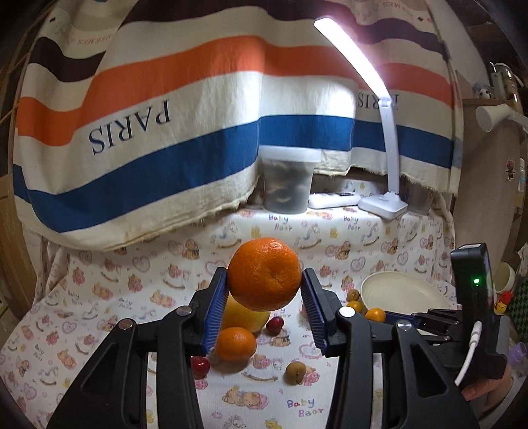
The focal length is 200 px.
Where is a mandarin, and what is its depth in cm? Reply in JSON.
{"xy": [264, 268], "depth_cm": 10.5}
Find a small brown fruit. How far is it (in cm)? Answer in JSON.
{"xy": [296, 371], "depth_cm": 18.1}
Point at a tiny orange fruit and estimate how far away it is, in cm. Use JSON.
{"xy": [235, 343], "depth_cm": 19.7}
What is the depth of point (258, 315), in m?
0.24
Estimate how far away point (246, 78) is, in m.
0.23
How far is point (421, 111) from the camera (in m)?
0.27
